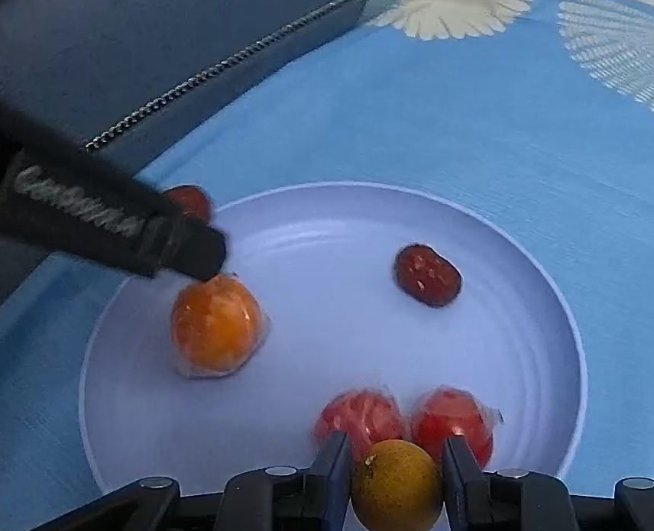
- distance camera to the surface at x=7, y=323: 258 millimeters
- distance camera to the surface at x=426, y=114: 382 millimeters
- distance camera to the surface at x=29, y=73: 260 millimeters
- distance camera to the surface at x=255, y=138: 357 millimeters
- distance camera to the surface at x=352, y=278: 270 millimeters
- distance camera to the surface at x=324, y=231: 287 millimeters
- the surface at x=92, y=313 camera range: 268 millimeters
